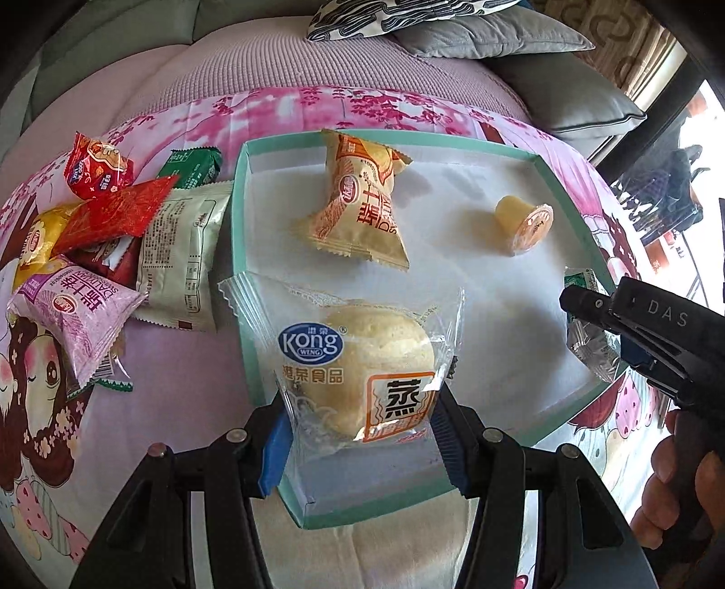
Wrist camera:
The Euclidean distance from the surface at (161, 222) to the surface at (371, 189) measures 12.2 centimeters.
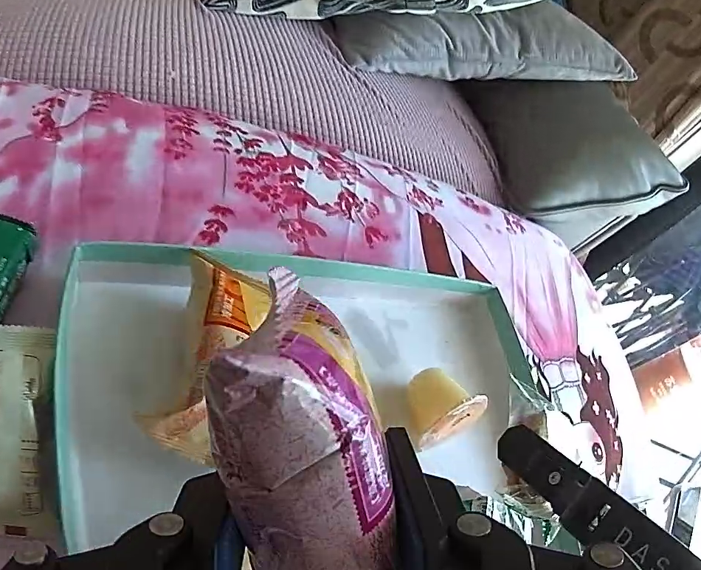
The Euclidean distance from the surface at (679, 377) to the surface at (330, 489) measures 171.7 centimeters.
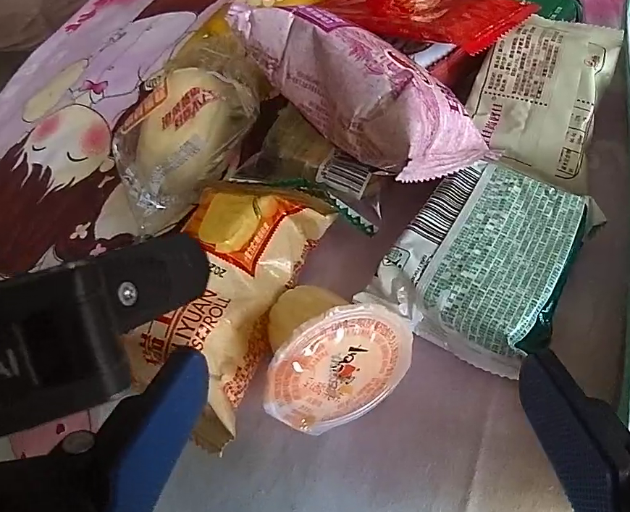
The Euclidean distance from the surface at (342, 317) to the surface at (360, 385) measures 2.9 centimeters.
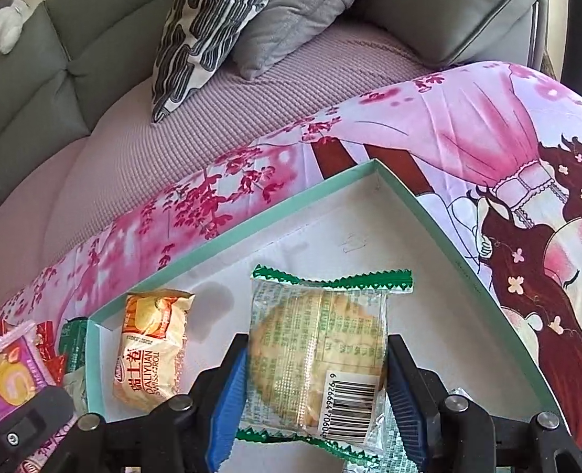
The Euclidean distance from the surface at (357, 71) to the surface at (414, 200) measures 26.4 centimeters.
